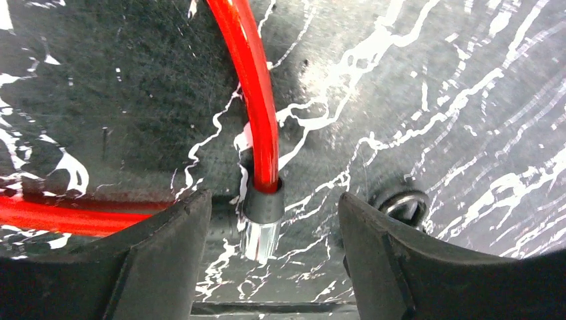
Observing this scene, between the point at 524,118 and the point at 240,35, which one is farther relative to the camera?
the point at 524,118

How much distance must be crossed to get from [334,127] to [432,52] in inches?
2.32

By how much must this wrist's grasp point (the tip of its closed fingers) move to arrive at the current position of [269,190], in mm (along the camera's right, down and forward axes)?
(-2, -3, 4)

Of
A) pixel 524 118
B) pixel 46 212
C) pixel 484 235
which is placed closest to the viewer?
pixel 46 212

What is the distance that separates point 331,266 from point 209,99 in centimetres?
19.9

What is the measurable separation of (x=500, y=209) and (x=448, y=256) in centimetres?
25.3

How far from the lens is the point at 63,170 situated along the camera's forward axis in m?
0.139

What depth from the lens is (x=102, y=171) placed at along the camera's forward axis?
14.4 centimetres

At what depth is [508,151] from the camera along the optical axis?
0.205 metres

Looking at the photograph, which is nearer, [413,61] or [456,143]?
[413,61]

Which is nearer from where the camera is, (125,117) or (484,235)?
(125,117)

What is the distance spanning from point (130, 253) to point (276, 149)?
0.280 ft

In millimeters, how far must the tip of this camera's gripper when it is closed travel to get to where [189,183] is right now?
49

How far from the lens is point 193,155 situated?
0.490ft

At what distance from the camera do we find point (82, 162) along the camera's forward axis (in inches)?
5.44

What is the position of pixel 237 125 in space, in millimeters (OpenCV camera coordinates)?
(-20, -18, 143)

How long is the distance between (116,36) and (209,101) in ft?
0.140

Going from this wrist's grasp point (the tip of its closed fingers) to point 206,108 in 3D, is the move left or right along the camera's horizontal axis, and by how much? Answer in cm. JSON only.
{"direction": "left", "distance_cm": 3.0}

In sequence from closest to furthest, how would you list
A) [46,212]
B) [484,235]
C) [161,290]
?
[161,290], [46,212], [484,235]

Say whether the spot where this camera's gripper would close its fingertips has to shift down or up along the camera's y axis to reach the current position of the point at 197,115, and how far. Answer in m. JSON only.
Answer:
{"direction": "up", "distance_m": 0.040}

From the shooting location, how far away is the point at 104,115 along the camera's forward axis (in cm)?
12.5

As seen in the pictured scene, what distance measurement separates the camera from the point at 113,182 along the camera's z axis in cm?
15.0

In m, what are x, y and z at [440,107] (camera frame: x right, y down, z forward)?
(0.092, -0.031, 0.163)

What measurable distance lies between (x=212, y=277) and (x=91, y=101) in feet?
0.549

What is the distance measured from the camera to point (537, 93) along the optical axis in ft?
0.563

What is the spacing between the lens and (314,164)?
172 millimetres

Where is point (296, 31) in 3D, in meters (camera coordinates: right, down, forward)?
(0.008, -0.054, 0.118)
